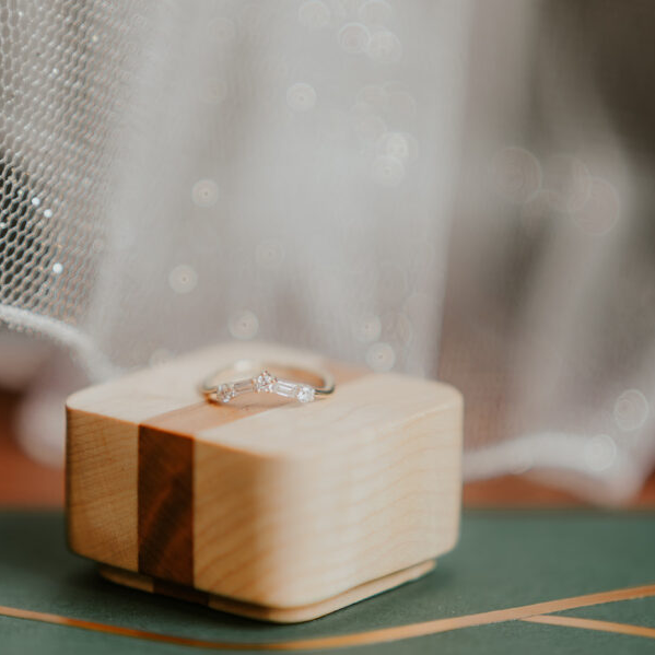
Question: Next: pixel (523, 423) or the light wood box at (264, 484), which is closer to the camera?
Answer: light wood box at (264, 484)

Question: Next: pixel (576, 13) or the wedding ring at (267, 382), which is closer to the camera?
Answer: wedding ring at (267, 382)

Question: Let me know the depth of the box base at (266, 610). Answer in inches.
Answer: 10.7

